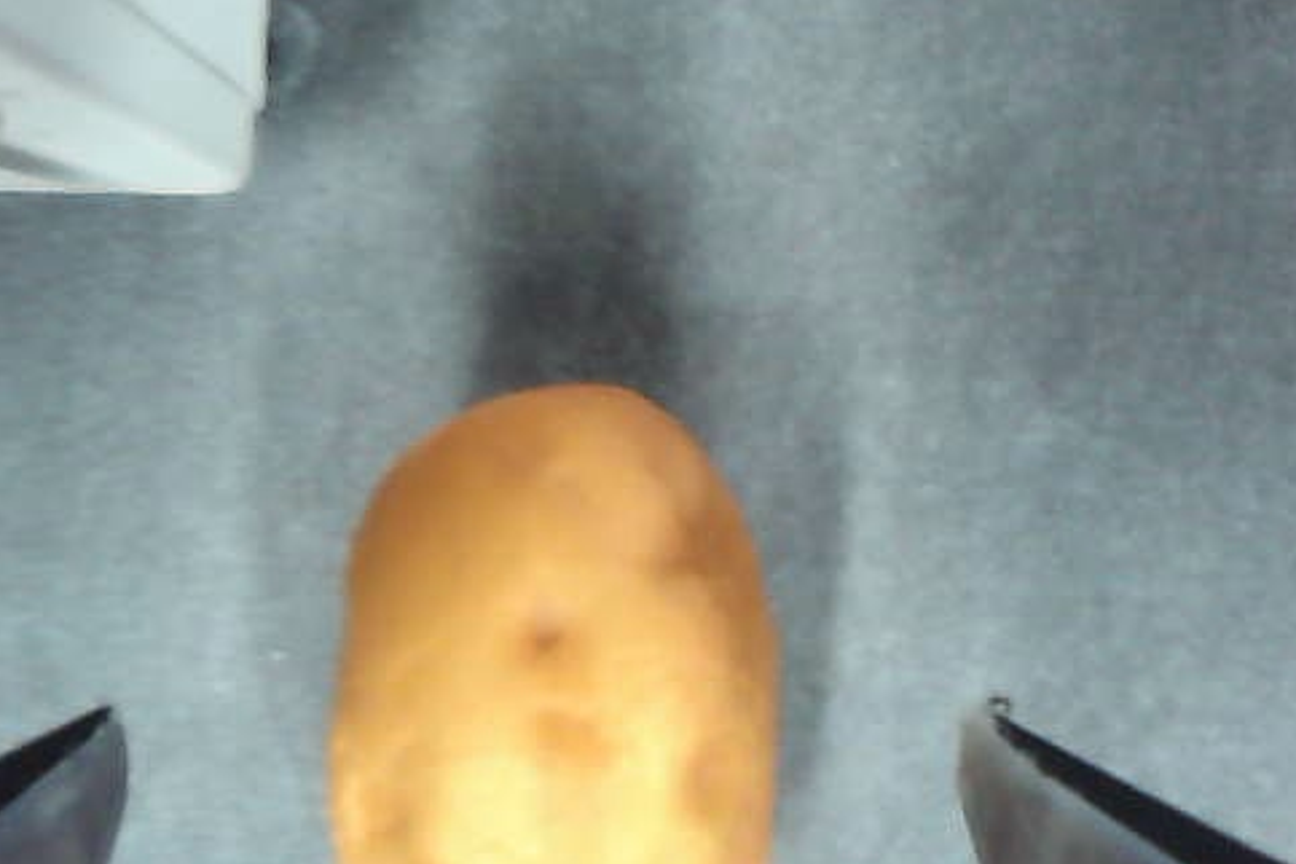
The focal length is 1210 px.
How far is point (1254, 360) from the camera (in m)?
0.19
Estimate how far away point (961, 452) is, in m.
0.19
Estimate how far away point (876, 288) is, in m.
0.20
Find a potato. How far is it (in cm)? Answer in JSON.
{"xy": [562, 712], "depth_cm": 14.8}
